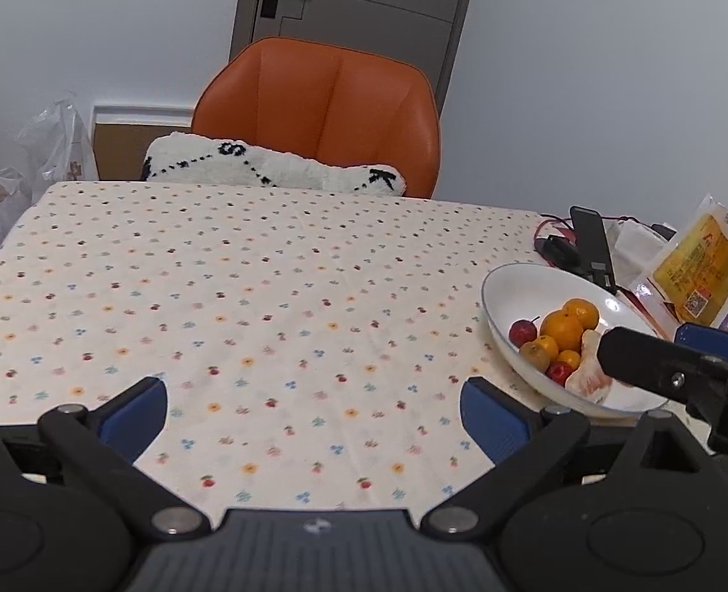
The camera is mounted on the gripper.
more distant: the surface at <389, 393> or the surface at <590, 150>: The surface at <590, 150>
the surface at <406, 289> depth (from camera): 44 centimetres
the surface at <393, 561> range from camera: 5 centimetres
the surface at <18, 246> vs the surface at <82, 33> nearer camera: The surface at <18, 246>
